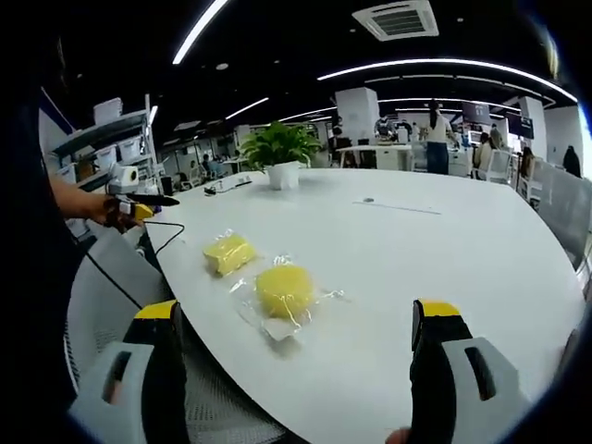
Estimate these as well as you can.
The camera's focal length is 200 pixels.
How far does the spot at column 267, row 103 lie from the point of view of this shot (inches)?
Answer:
Estimated at 204.8 inches.
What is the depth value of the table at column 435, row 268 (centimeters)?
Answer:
It's roughly 26.2 centimeters from the lens.
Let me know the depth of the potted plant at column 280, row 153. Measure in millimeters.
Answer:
The depth is 836 millimeters.
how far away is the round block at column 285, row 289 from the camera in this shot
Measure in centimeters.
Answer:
The depth is 24.0 centimeters.
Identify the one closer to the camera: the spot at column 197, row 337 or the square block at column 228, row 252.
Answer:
The spot at column 197, row 337 is closer to the camera.
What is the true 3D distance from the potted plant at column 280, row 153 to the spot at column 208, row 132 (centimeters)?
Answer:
It's about 626.1 centimeters.
